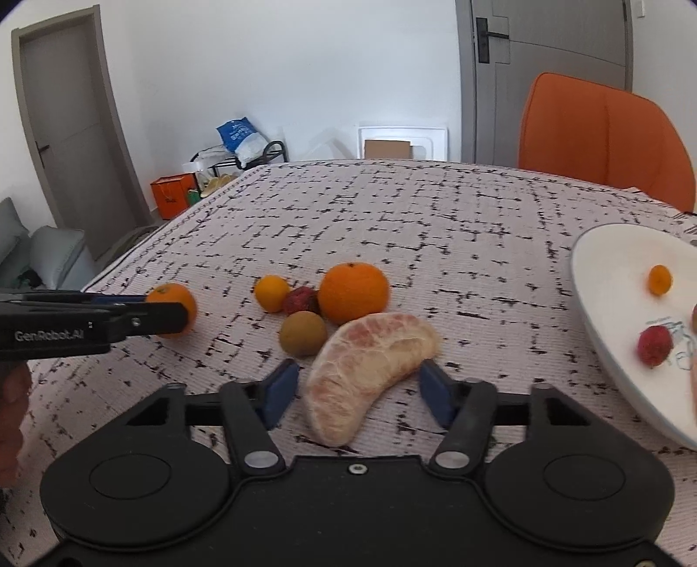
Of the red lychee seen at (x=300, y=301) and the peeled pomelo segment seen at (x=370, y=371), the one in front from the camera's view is the peeled pomelo segment.
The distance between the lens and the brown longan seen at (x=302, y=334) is 0.177 m.
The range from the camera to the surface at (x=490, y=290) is 0.211 m.
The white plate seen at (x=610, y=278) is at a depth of 0.183 m.
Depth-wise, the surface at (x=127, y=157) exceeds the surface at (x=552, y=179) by 1.587 m.
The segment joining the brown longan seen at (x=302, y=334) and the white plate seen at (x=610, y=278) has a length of 0.215 m.
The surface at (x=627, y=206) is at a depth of 0.295 m.
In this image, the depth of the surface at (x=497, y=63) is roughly 1.138 m.
